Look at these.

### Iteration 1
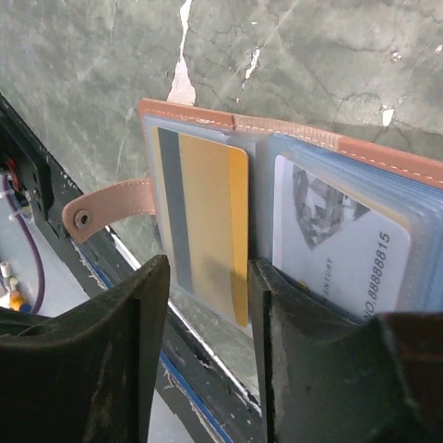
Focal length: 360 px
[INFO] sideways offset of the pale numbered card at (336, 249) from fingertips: Right by 35mm.

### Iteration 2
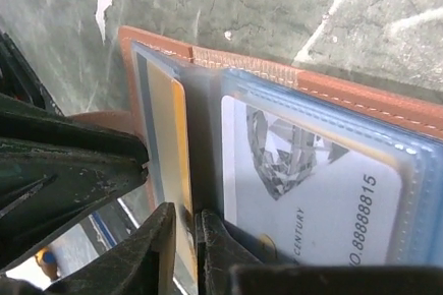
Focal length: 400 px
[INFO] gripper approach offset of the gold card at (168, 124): 25mm.

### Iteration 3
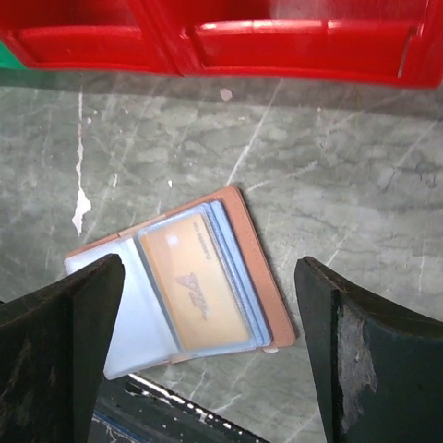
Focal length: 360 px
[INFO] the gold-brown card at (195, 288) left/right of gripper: Left.

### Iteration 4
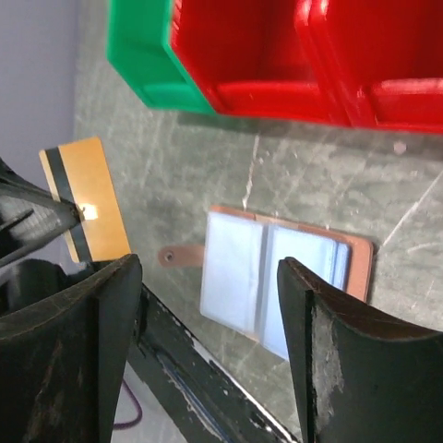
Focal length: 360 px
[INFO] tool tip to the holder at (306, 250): 116mm.
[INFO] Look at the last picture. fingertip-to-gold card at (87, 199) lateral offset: Left by 91mm.
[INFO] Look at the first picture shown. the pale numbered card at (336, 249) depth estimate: 100mm.
